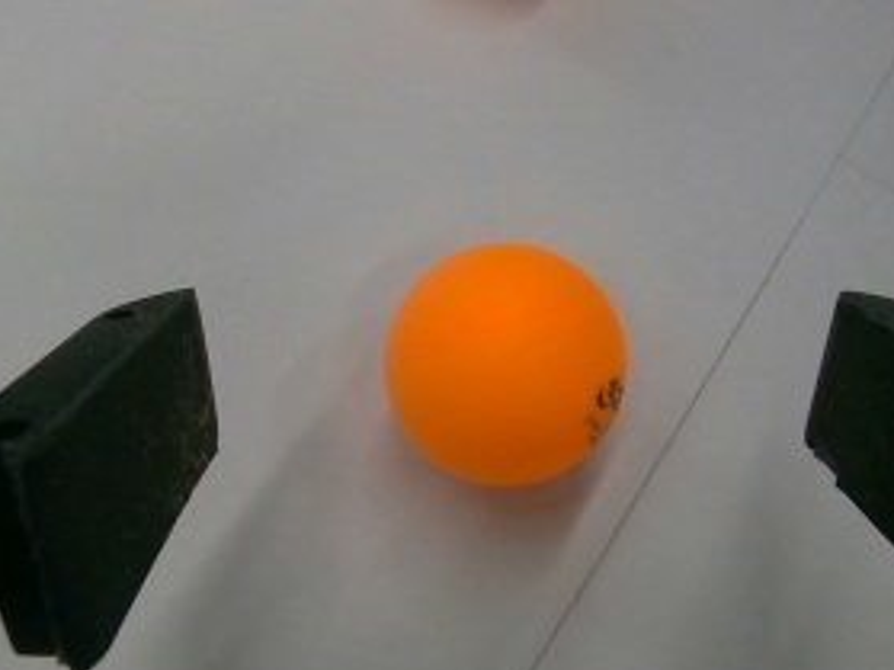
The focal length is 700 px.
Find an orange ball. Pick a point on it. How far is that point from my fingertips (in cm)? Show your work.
Where the fingertips would meet: at (498, 354), depth ≈ 10.8 cm
Orange ball: at (504, 363), depth ≈ 9.8 cm
Forward = object depth − fingertip depth = 9.8 − 10.8 = -1.0 cm
Right of the fingertips ≈ 0.1 cm
Down from the fingertips ≈ 0.2 cm
Straight-line distance = √(forward² + right² + down²) = √((-1.0)² + 0.1² + 0.2²) = 1.0 cm
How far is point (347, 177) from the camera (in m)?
0.153
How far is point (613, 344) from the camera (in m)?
0.105
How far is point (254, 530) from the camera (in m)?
0.120
